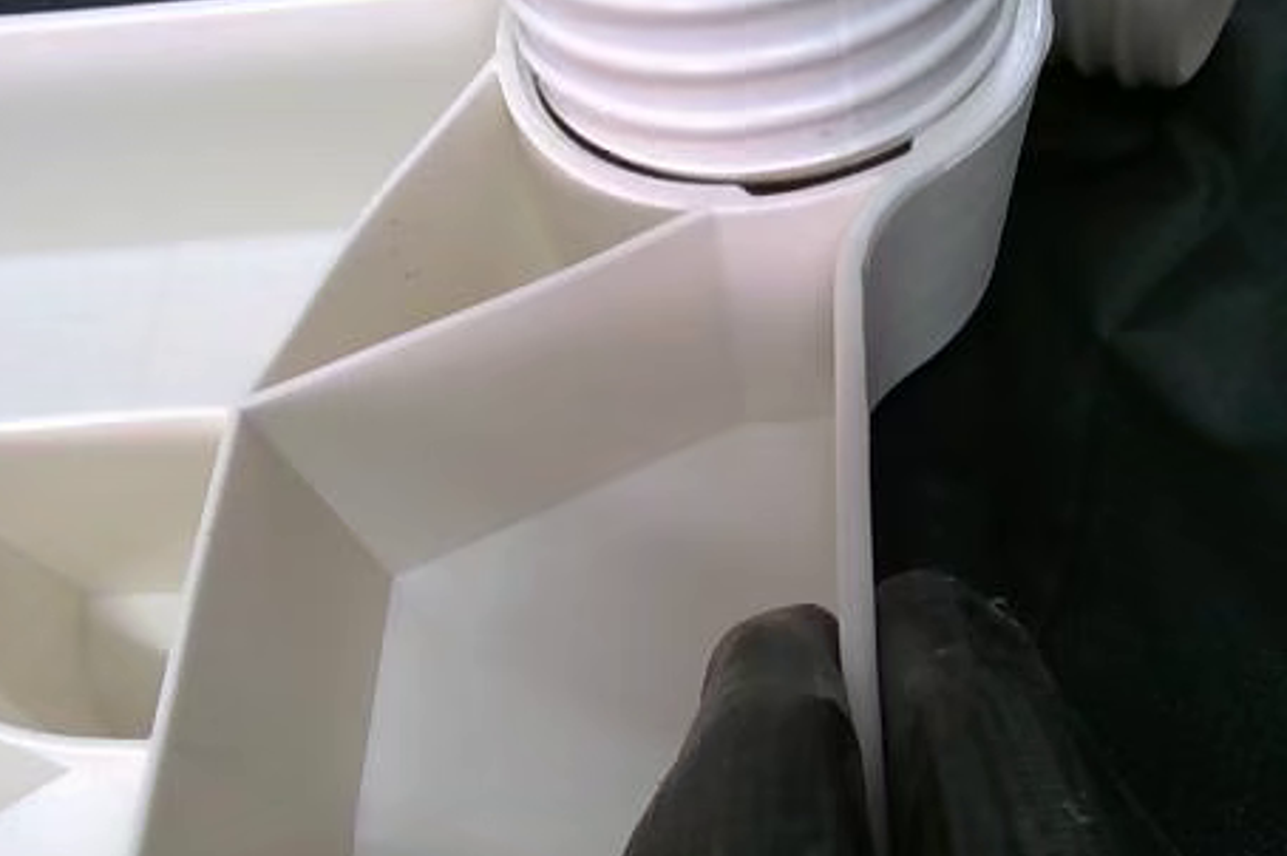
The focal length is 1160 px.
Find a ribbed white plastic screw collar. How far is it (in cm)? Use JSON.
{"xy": [718, 26], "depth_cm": 9.6}
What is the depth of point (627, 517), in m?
0.14
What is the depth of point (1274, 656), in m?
0.12
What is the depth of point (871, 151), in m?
0.12
